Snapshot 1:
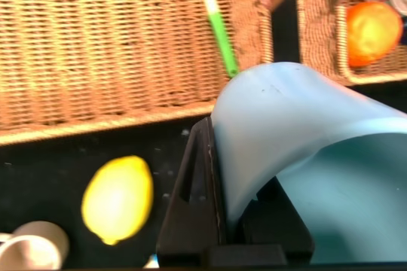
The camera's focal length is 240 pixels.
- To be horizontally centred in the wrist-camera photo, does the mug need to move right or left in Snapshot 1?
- Right.
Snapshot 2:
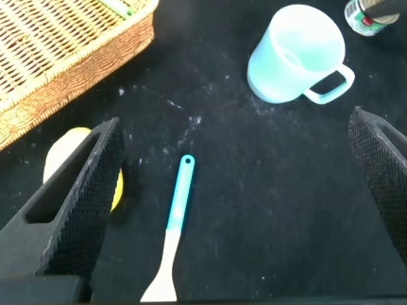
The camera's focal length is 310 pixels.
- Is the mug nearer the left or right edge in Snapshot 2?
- Right.
